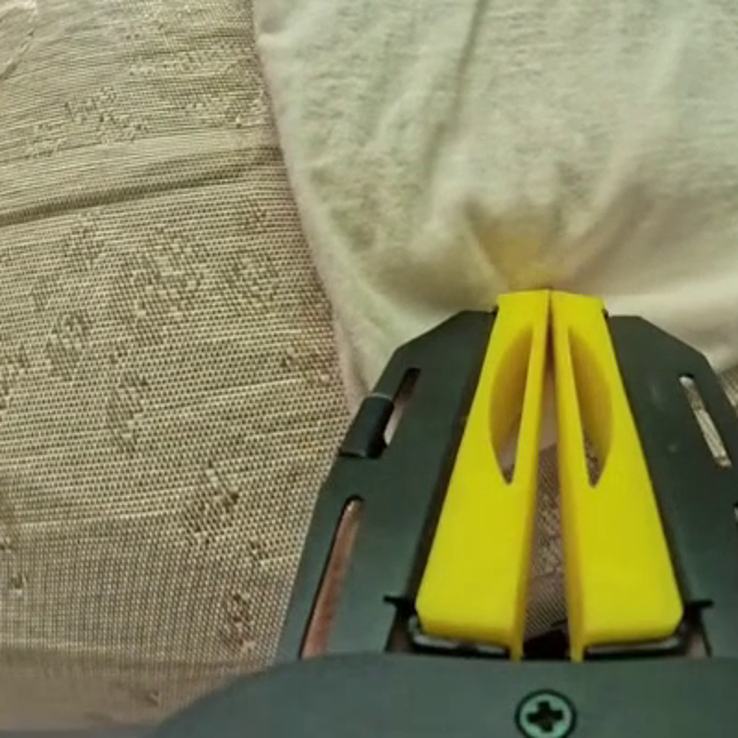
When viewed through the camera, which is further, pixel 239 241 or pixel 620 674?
pixel 239 241

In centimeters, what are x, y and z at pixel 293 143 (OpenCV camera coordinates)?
(-3.1, -7.9, 18.2)

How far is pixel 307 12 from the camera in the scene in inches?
7.54

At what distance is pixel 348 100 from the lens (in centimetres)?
18.6

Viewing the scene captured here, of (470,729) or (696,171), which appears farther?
(696,171)

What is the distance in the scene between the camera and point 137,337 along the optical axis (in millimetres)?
187

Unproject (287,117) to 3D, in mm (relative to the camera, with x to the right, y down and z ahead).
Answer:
(-35, -90, 184)

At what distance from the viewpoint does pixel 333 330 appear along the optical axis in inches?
7.37

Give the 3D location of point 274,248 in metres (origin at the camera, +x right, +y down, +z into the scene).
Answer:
(-0.036, -0.043, 0.193)

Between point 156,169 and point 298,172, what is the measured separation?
62 mm

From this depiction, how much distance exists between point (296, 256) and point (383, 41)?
0.315 feet

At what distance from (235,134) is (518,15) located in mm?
138

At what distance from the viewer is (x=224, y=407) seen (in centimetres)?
18.5

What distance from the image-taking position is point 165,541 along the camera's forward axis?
17.8cm

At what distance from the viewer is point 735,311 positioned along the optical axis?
186 mm

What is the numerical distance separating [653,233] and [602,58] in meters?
0.092

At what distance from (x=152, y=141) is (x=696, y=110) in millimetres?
250

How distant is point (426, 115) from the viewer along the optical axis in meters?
0.188

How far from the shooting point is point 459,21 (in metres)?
0.198

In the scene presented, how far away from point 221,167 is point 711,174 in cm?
21.8
